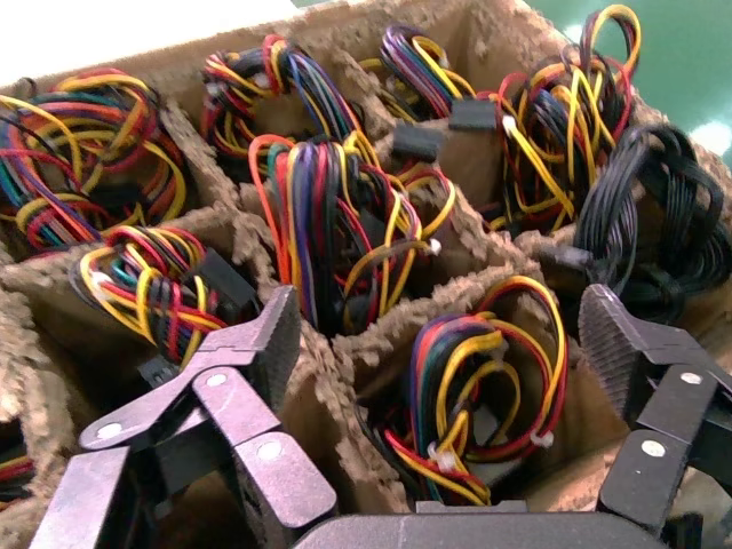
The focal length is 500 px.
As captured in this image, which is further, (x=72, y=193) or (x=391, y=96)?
(x=391, y=96)

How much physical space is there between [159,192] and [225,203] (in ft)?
0.22

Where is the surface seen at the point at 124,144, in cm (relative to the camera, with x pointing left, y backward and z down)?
(10.8, -23.2, -5.8)

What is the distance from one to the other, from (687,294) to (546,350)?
81 mm

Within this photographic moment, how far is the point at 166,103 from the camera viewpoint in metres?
0.24

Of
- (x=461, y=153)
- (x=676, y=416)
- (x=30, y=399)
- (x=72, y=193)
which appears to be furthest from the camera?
(x=461, y=153)

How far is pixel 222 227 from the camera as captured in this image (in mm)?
213

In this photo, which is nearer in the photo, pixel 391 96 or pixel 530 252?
pixel 530 252

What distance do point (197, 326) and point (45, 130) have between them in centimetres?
10.9

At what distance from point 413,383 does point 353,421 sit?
24mm

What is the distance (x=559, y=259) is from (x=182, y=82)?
0.19m

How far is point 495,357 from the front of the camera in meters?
0.19

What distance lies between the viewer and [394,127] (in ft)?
0.76

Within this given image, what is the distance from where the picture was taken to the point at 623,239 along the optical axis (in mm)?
184

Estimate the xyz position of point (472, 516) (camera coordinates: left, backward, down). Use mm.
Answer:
(-14, -65, 32)

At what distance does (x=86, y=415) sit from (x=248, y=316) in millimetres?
75

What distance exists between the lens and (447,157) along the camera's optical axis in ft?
0.88

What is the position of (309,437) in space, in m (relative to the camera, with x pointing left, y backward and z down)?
(0.021, -0.191, 0.062)

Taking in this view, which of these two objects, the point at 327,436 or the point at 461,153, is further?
the point at 461,153

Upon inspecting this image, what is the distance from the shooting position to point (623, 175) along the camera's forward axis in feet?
0.60

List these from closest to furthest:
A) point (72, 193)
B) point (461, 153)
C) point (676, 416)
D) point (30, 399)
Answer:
point (676, 416) → point (30, 399) → point (72, 193) → point (461, 153)

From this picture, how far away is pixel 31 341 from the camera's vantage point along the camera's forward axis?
184mm

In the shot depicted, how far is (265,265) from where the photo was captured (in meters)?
0.21
